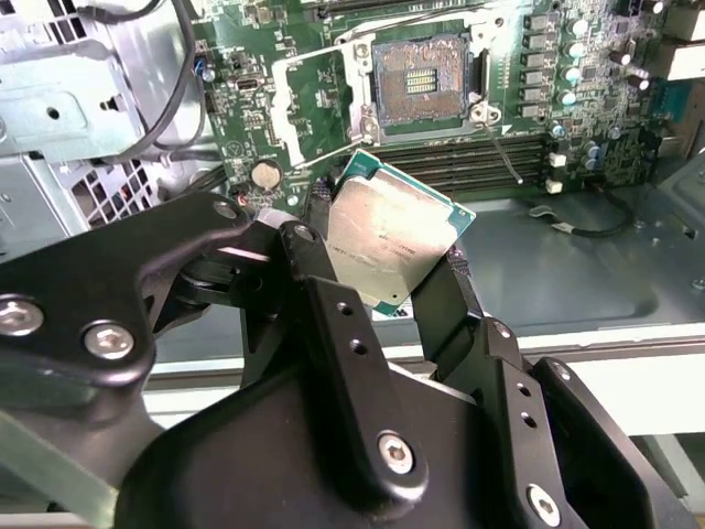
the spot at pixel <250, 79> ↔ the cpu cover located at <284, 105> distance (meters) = 0.043
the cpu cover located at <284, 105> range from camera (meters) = 0.243
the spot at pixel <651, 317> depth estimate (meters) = 0.214
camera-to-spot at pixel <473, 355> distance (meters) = 0.114
